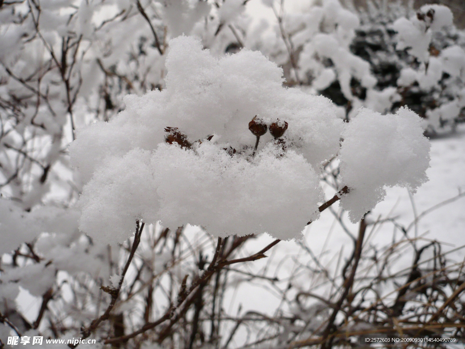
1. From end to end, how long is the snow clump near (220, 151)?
13.5 centimeters
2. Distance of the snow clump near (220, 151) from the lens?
12.9 centimeters
